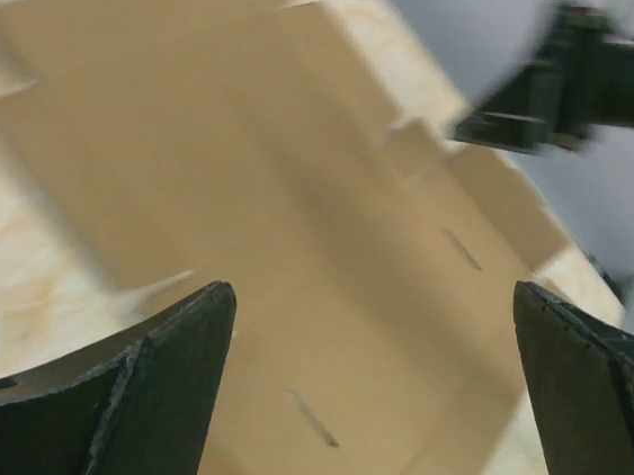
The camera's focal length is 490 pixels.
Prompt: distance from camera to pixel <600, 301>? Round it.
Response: Roughly 64 cm.

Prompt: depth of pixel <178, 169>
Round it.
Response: Around 42 cm.

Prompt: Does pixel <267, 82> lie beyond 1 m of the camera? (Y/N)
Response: N

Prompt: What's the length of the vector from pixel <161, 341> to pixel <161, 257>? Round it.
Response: 30 cm

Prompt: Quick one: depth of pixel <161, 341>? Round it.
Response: Roughly 10 cm from the viewpoint.

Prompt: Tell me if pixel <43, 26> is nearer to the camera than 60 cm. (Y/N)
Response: Y

